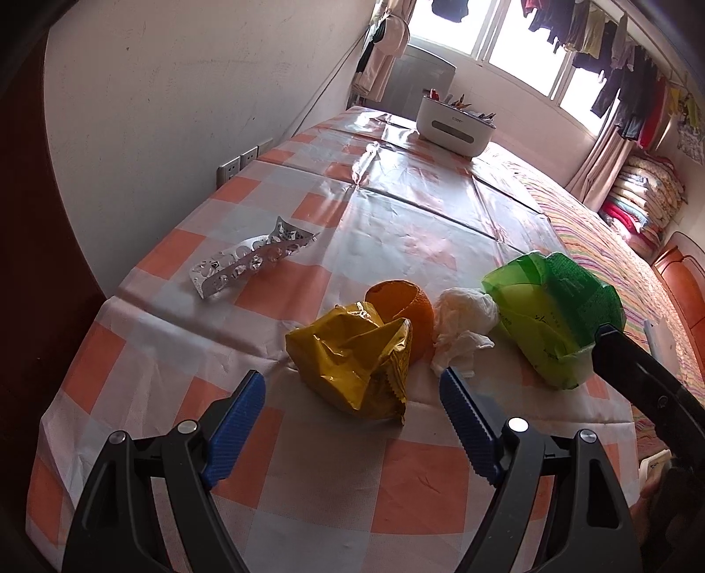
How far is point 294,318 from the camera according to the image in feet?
0.559

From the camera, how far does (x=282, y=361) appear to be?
149 millimetres

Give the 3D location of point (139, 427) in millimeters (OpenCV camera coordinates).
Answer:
(-112, 68, 98)

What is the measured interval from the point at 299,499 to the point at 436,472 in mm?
76

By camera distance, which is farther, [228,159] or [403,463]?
[228,159]

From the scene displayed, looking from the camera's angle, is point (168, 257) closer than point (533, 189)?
Yes

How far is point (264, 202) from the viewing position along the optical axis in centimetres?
24.6

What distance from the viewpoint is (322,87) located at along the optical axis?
0.797 m

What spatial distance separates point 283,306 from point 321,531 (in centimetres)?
13.7

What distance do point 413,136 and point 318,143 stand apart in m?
0.321

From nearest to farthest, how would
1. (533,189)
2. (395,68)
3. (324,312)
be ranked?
1. (324,312)
2. (533,189)
3. (395,68)

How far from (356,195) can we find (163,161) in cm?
32.9

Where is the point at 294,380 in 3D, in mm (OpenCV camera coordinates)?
(-32, 45, 143)

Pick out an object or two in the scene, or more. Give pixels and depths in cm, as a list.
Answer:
- green plastic bag (550,308): 17.5 cm
- crumpled yellow wrapper (352,361): 12.8 cm
- silver blister pack (250,260): 17.1 cm
- white organiser box (454,123): 52.5 cm
- crumpled white tissue (463,321): 16.6 cm
- checked tablecloth (396,211): 29.4 cm

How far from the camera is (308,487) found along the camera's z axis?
0.107 metres

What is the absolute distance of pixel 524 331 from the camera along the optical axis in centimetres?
18.5

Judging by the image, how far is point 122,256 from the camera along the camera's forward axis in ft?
1.009

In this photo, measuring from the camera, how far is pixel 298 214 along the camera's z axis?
9.68 inches
